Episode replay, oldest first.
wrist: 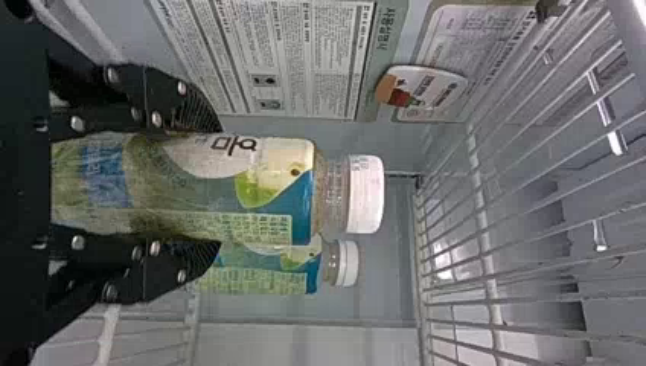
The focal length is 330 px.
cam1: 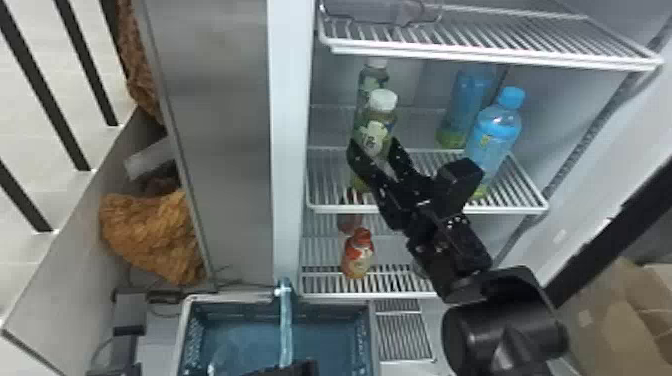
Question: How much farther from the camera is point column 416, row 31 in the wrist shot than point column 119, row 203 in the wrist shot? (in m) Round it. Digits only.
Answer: 0.07

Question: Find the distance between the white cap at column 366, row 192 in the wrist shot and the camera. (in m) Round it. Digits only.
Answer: 0.15

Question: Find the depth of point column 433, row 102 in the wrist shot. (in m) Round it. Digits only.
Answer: 0.29

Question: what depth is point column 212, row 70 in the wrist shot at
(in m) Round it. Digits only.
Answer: 0.26

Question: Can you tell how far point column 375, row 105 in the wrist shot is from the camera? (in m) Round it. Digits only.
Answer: 0.30

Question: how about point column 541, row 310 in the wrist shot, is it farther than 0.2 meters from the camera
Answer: yes

